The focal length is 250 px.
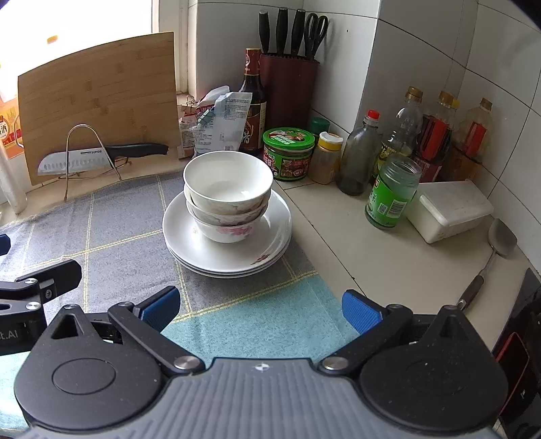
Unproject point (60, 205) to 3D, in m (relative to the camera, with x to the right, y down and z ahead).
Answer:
(-0.420, -0.057, 0.398)

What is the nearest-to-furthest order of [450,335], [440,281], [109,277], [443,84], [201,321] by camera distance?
[450,335] < [201,321] < [109,277] < [440,281] < [443,84]

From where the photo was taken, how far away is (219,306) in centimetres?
29.8

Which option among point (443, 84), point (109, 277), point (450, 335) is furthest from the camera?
point (443, 84)

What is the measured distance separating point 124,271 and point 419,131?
570mm

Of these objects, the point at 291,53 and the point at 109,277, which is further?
the point at 291,53

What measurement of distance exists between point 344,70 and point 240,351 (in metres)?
0.51

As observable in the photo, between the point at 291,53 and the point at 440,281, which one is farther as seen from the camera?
the point at 291,53

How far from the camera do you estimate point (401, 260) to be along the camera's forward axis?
0.37 metres

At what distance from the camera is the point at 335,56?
40.7 cm

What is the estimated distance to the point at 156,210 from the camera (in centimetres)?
40.9

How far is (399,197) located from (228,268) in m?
0.29

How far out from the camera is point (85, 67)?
316 millimetres

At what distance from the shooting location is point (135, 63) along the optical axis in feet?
1.18

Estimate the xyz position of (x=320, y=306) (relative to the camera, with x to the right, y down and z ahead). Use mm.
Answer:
(74, 94, 305)

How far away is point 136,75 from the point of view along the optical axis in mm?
373

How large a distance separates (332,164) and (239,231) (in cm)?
26.3

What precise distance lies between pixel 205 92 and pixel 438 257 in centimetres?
59.9

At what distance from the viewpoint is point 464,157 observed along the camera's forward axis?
458 millimetres

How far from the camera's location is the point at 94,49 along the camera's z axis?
1.001ft

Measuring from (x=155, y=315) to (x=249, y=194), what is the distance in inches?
9.76

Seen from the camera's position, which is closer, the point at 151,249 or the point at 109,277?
the point at 109,277

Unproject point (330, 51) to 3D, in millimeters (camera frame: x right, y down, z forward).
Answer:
(143, -378, 413)
